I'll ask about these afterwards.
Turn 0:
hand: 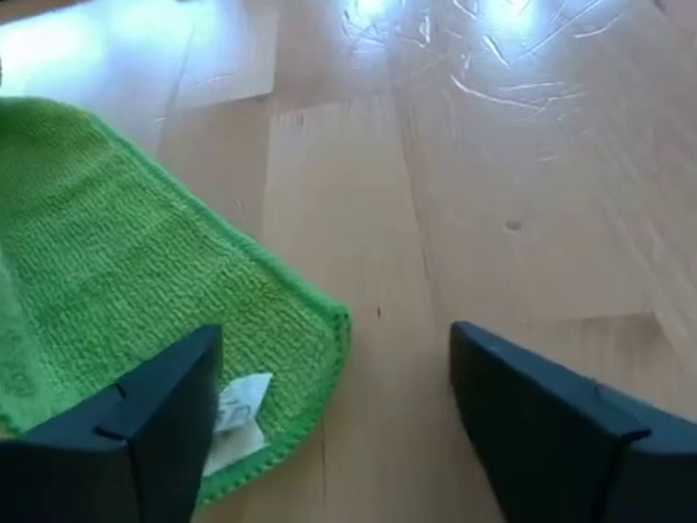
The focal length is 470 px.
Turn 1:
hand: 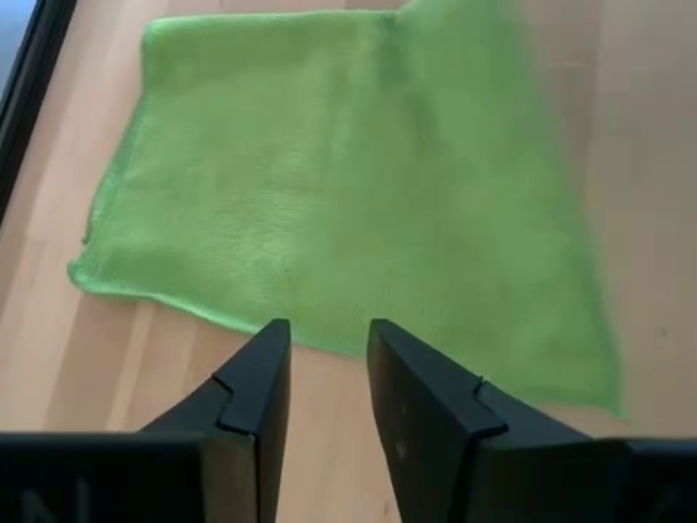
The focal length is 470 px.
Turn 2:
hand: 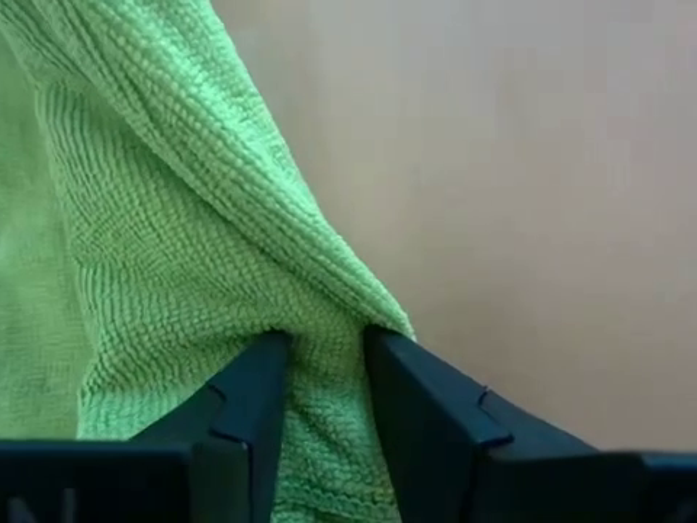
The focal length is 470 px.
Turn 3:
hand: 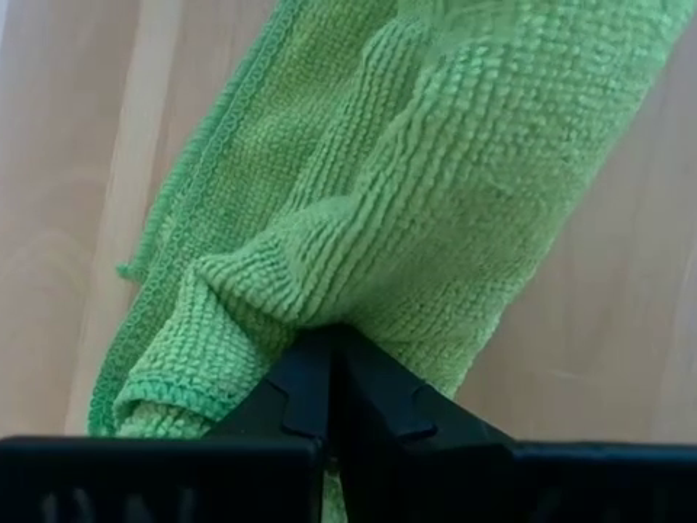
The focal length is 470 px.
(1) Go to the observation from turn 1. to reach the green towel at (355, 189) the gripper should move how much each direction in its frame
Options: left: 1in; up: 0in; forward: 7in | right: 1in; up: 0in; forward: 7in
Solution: right: 1in; up: 0in; forward: 7in
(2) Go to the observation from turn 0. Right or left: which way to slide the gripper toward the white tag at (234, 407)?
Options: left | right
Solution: left
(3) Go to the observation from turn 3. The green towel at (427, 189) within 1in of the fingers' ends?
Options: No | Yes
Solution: No
